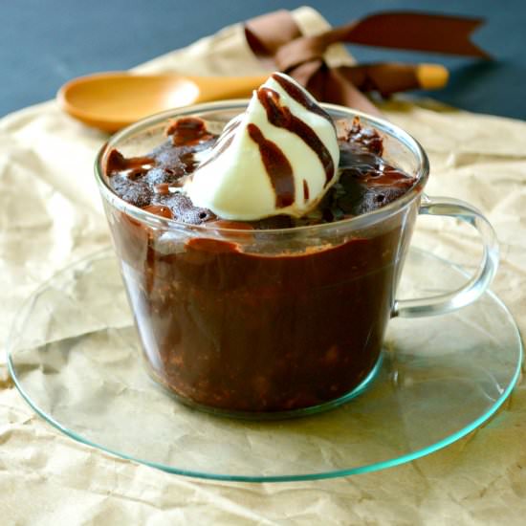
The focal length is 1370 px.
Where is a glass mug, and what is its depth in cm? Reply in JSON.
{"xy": [273, 288], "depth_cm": 35.1}
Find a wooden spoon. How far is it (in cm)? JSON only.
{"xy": [168, 93], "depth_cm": 54.0}
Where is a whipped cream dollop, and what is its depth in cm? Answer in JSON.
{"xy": [269, 157], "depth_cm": 35.6}
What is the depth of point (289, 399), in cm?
37.2
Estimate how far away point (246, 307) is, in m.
0.35
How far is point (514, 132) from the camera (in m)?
0.52
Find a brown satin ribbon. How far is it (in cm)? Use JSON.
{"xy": [367, 31], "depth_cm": 58.4}
